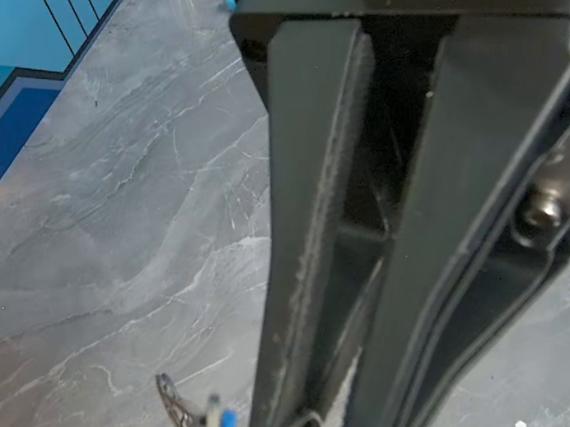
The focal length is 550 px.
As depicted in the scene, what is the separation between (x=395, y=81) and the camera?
11.7cm

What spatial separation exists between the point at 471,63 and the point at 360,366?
51mm

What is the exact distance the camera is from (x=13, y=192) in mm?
627

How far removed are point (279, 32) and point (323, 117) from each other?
0.022 metres

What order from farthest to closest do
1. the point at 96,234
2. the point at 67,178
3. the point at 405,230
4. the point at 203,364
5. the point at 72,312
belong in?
the point at 67,178
the point at 96,234
the point at 72,312
the point at 203,364
the point at 405,230

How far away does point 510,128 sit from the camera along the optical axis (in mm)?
93

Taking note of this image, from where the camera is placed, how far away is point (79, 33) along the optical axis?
73.1cm

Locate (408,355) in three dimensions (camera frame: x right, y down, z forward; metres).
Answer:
(0.019, 0.021, 0.095)

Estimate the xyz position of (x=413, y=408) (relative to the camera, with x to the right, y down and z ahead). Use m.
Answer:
(0.023, 0.033, 0.109)

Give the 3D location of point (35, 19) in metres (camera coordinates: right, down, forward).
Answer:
(-0.317, -0.229, 0.649)

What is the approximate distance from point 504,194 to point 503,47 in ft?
0.075

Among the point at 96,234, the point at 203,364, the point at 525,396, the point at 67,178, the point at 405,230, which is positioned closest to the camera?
the point at 405,230

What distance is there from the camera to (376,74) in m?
0.117

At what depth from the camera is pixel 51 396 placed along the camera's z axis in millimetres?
490

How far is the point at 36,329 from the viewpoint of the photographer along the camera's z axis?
528mm

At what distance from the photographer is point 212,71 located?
69.4cm

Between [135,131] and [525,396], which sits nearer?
[525,396]

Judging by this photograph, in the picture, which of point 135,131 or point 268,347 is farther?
point 135,131

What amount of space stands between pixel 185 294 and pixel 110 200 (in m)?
0.151

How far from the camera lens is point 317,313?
10.2 cm

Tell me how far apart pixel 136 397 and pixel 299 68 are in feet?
1.419

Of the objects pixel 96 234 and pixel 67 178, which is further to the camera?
pixel 67 178
